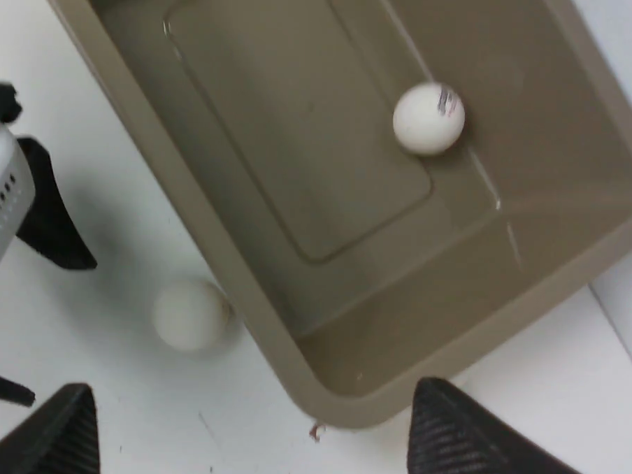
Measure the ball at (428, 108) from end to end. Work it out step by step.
Actual span ~ 4.0 cm
Endpoints: (428, 82), (428, 154)
Span in pixels = 154 - 82 = 72 px
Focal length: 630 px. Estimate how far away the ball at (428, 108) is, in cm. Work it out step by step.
Depth = focal length * actual span / span in pixels = 630 * 4.0 / 72 = 35.0 cm
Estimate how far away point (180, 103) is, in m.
0.360
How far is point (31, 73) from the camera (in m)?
0.347
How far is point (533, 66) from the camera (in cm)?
33.1
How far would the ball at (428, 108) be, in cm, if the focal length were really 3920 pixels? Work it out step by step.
Depth = focal length * actual span / span in pixels = 3920 * 4.0 / 72 = 217.8 cm
